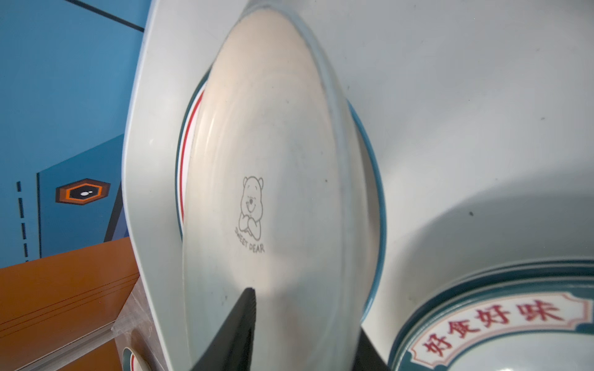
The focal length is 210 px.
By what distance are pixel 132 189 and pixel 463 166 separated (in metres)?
0.263

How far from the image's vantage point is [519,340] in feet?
0.320

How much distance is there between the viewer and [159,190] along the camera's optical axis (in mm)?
214

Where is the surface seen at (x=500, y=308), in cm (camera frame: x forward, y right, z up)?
(9.5, 9.6, -5.5)

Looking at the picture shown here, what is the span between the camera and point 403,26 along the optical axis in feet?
0.415

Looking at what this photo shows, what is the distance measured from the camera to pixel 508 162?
10.5cm

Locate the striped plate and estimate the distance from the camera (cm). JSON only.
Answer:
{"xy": [182, 154], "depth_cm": 20.5}

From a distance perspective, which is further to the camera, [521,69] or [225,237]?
[225,237]

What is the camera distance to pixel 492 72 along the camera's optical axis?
10.5cm

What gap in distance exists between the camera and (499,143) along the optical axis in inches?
4.19

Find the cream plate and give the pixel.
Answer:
(267,144)

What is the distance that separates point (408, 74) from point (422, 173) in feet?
0.188

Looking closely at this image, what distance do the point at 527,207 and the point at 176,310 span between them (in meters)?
0.256

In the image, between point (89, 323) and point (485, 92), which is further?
point (89, 323)

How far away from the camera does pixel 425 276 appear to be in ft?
0.435

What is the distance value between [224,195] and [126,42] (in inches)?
5.00

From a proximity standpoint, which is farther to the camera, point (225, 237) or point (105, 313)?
point (105, 313)

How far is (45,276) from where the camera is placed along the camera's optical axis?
31.2cm

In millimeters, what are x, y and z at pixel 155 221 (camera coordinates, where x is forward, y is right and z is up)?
(211, -136, -40)
